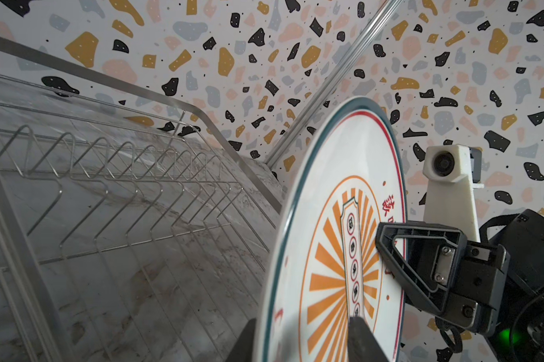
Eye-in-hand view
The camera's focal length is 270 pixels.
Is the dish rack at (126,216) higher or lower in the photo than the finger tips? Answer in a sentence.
In the photo, the dish rack at (126,216) appears higher than the finger tips.
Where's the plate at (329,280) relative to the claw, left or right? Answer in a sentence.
Aligning the TCP with the plate at (329,280) requires a shift to the right.
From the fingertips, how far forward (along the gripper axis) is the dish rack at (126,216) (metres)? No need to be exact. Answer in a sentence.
Only counting the approach direction, the dish rack at (126,216) is forward of the fingertip plane by 0.24 m.
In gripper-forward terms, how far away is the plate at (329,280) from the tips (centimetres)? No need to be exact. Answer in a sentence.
The approach-axis offset between the TCP and the plate at (329,280) is 3 cm.
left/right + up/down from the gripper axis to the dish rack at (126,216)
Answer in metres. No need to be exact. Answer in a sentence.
The in-plane displacement from the gripper axis to the dish rack at (126,216) amounts to 0.23 m left and 0.11 m down.
